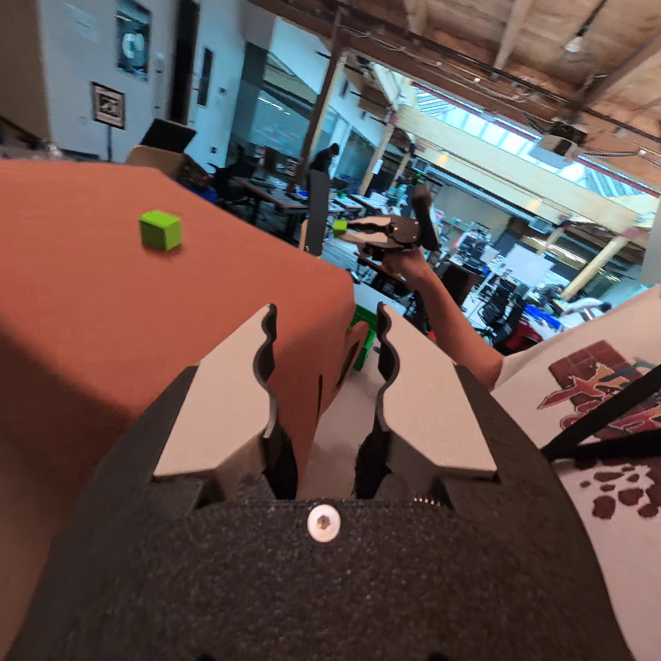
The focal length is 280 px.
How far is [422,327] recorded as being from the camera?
1416 millimetres

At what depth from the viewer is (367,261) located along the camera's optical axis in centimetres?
306.8

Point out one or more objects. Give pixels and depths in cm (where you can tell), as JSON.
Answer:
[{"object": "brown upturned bin", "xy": [107, 322], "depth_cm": 18.5}, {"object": "cube", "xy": [339, 228], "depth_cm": 54.8}, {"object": "white table", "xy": [375, 297]}]

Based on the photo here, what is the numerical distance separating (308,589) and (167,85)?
6366mm

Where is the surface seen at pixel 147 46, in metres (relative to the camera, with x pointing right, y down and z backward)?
(-2.582, -4.000, -3.912)

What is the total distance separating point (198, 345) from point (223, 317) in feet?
0.115

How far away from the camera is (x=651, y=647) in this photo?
14.2 cm

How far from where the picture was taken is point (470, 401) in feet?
0.259

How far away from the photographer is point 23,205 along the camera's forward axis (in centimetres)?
24.0

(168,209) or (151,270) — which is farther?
(168,209)

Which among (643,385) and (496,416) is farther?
(643,385)

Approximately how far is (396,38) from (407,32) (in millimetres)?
576

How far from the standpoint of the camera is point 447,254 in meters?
3.828

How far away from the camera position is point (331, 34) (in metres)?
4.470

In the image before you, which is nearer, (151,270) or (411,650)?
(411,650)

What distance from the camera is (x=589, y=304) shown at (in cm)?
377.4

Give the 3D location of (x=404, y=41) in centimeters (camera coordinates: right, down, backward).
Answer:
(112.2, -437.1, -419.4)

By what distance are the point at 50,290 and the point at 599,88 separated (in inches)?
214.33
